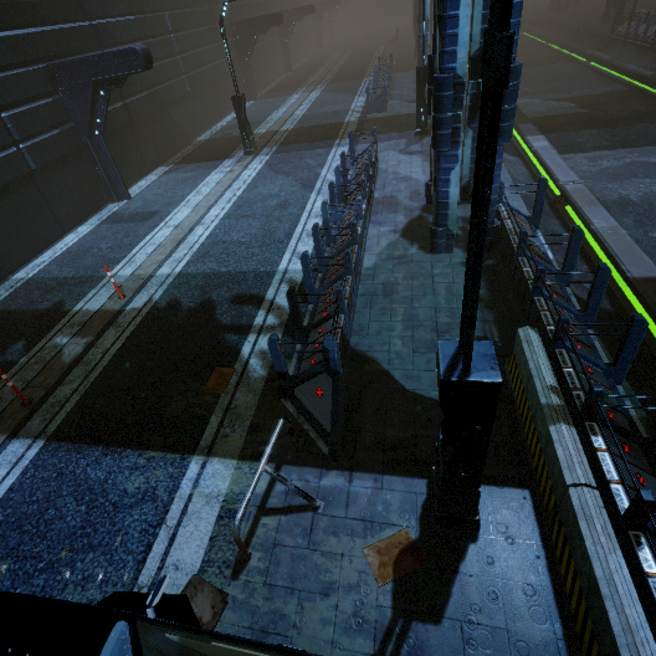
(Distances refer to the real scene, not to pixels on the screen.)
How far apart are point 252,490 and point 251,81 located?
3074 cm

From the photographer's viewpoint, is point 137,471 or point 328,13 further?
point 328,13

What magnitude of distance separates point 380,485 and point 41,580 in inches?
173

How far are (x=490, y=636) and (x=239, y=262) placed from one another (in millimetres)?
8653

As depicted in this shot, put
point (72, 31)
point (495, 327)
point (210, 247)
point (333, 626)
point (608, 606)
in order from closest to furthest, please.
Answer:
point (608, 606)
point (333, 626)
point (495, 327)
point (210, 247)
point (72, 31)

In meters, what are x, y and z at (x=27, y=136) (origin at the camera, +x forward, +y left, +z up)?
(11.68, 9.56, 6.12)

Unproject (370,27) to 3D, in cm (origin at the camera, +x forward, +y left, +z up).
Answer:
(6392, -705, 5034)

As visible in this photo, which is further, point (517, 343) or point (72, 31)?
point (72, 31)

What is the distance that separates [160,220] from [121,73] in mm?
4771

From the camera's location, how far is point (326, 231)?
32.5 ft

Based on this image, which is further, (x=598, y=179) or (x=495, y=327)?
(x=598, y=179)

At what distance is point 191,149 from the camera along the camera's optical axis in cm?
2001

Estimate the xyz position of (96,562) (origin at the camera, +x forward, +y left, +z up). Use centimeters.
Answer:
(503, 293, -293)

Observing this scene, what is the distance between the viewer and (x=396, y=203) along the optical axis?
11685 mm

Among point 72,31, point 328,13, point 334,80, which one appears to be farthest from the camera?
point 328,13

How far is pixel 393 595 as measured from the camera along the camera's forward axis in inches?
176

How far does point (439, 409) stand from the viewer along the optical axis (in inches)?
242

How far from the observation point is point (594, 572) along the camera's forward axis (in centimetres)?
374

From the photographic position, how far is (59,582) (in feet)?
16.1

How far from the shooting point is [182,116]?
20400mm

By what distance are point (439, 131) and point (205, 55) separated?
70.8ft

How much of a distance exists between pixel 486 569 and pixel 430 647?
0.97m

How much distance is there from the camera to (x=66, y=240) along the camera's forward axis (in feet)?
42.9
